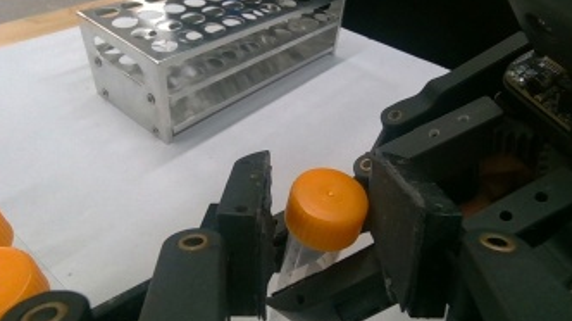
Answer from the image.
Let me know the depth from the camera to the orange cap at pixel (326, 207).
Around 9.3 centimeters

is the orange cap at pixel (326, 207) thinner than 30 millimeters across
Yes

